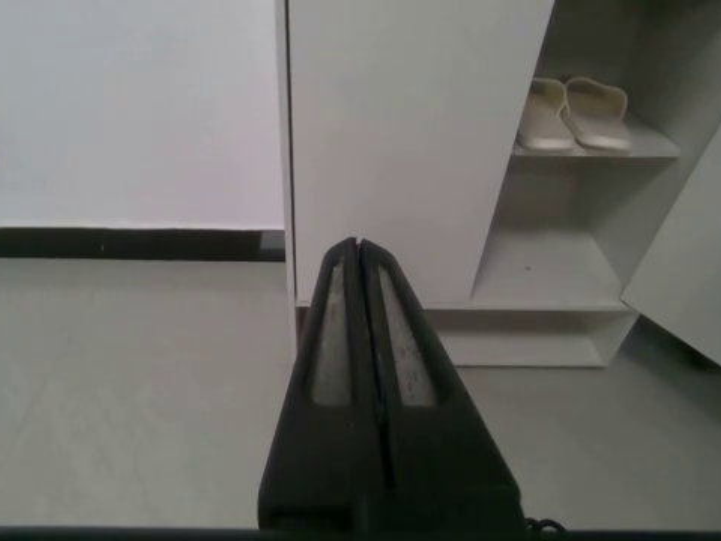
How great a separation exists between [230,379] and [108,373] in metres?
0.173

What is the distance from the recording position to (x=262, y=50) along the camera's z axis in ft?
2.109

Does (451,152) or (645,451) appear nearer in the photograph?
(451,152)

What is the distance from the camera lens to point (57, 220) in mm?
778

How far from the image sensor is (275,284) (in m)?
0.815

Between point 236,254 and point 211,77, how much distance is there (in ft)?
0.979

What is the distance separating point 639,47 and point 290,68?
1.601ft

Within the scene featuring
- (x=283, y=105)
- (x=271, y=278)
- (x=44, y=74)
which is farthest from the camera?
(x=271, y=278)

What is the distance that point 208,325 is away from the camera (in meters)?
0.740

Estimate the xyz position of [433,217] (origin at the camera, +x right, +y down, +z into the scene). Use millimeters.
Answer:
(77, -58, 542)

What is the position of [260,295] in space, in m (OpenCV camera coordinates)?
(-0.165, 0.041, 0.794)

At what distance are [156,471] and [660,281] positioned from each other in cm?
63.6

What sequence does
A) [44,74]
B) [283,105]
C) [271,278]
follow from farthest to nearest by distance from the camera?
[271,278] > [44,74] > [283,105]

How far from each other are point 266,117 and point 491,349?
467 millimetres

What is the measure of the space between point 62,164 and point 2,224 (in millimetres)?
177

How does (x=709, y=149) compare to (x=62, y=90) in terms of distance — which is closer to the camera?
(x=709, y=149)

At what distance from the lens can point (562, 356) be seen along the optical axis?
2.407ft

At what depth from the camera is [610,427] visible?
26.35 inches

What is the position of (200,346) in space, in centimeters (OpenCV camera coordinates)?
(-23.8, 11.3, 71.0)

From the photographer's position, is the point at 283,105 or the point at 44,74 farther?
the point at 44,74

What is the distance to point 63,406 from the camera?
615mm

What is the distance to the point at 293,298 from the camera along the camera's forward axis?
23.39 inches

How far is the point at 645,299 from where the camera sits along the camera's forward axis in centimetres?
62.7
